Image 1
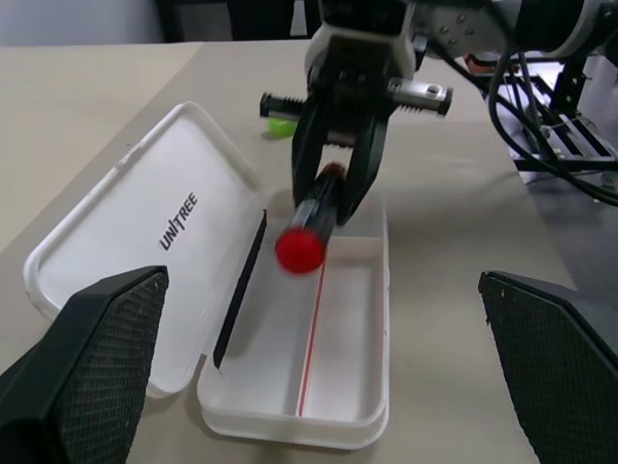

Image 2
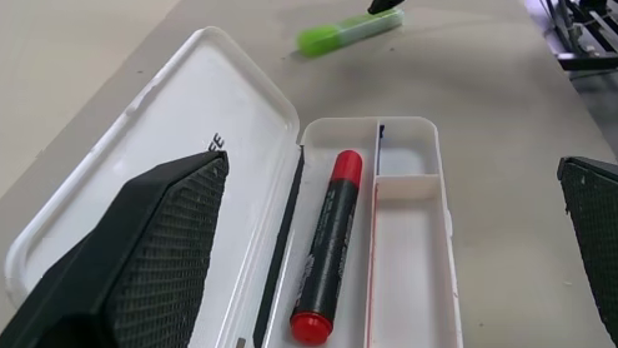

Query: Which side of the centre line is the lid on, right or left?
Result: left
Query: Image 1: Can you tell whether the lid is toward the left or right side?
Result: left
